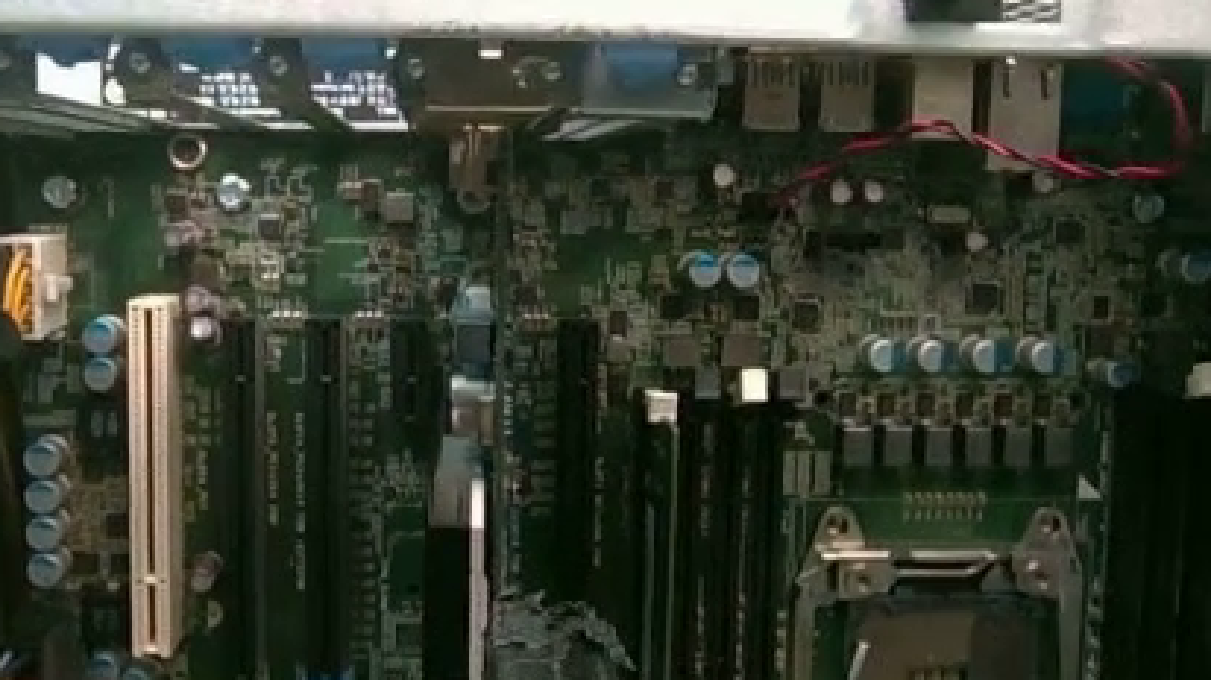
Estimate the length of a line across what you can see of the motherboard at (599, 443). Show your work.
True size: about 27.1 cm
Opposite edges: (31, 439), (1110, 448)
Apparent size = sqrt((1110 - 31)^2 + (448 - 439)^2) = 1079 px
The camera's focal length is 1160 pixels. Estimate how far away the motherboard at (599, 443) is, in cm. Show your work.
Distance from the camera = focal length * true size / apparent size = 1160 * 27.1 / 1079 = 29.1 cm
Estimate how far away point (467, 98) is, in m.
0.173
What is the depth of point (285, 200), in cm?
28.1
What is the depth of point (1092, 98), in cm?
28.1
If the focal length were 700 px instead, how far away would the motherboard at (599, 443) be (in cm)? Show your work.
Distance from the camera = focal length * true size / apparent size = 700 * 27.1 / 1079 = 17.6 cm
